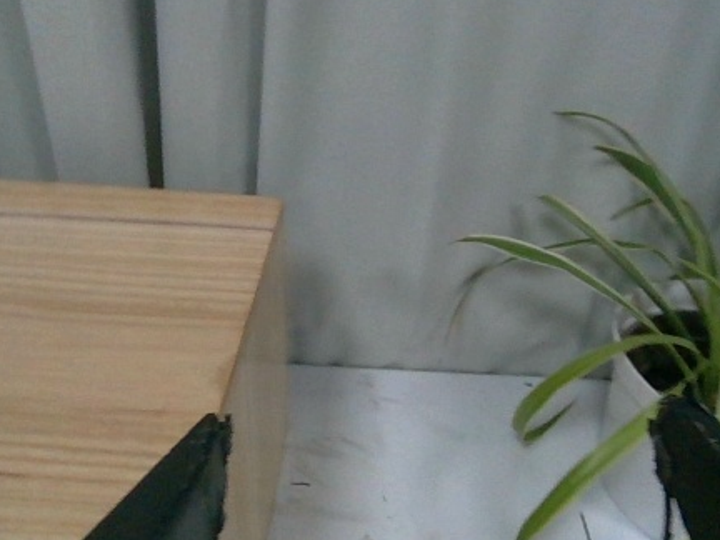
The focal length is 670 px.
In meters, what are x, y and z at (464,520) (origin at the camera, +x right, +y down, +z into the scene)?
(0.074, 0.179, 0.472)

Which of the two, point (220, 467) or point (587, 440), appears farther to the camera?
point (587, 440)

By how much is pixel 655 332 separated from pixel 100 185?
375 mm

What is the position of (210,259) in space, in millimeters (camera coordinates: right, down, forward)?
(-80, -6, 358)

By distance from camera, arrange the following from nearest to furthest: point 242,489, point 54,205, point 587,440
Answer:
point 242,489, point 54,205, point 587,440

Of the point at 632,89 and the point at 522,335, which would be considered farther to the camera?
the point at 522,335

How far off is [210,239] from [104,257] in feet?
0.190

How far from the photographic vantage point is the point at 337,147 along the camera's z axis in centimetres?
46.3

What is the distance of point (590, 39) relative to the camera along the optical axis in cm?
41.3

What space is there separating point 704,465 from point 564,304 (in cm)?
46.3

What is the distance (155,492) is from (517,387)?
1.772ft

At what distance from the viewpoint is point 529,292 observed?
0.529 meters

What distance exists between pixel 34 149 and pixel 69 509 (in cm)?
32.2

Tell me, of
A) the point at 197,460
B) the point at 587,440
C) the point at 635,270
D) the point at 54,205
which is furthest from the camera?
the point at 587,440

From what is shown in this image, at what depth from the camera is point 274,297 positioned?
1.317 feet

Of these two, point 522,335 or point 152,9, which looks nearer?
point 152,9

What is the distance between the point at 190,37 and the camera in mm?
406

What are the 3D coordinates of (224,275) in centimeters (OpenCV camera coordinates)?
(-7.0, 0.3, 34.5)

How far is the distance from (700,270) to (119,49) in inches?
15.51

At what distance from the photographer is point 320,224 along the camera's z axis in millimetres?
501

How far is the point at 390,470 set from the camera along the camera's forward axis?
1.660ft

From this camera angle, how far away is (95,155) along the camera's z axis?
1.478 feet

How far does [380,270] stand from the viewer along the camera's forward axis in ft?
1.726
